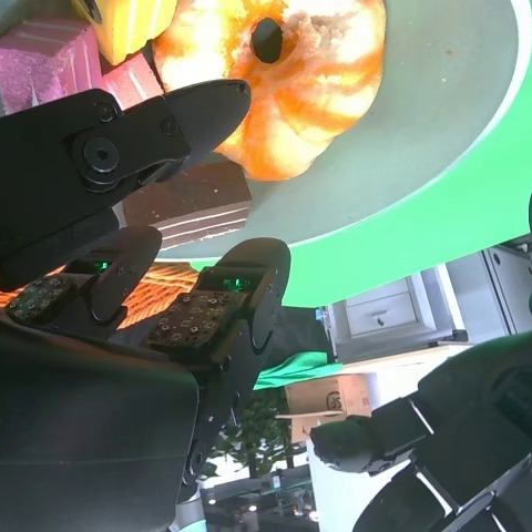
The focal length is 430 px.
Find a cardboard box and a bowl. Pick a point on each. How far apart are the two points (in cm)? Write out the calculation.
Cardboard box: pixel (327, 399), depth: about 244.6 cm
Bowl: pixel (458, 55), depth: about 16.3 cm
Offset across the image: about 103.6 cm
Depth offset = 244.6 - 16.3 = 228.3 cm
Total distance = sqrt(offset across the image^2 + depth offset^2) = sqrt(103.6^2 + 228.3^2) = 250.7 cm
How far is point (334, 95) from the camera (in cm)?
19.2
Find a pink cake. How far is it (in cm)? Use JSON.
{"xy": [47, 60], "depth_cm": 15.2}
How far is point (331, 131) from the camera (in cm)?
20.6
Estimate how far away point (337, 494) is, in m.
2.682
